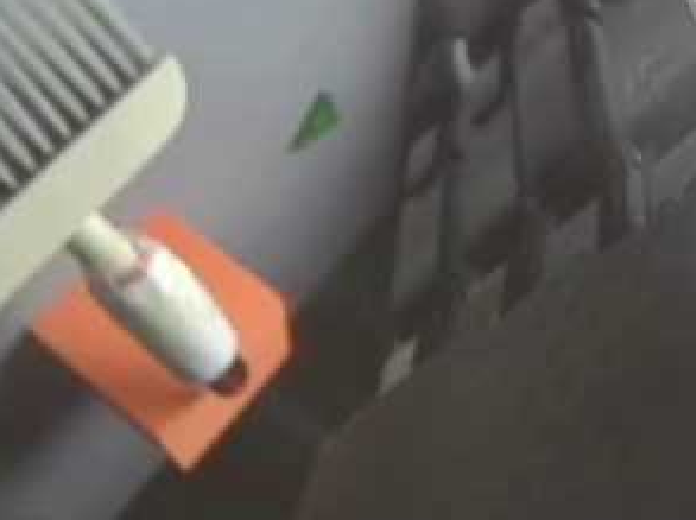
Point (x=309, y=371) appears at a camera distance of 95.2 centimetres.
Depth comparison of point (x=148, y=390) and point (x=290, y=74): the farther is point (x=290, y=74).
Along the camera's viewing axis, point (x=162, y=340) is 41.6 centimetres out.
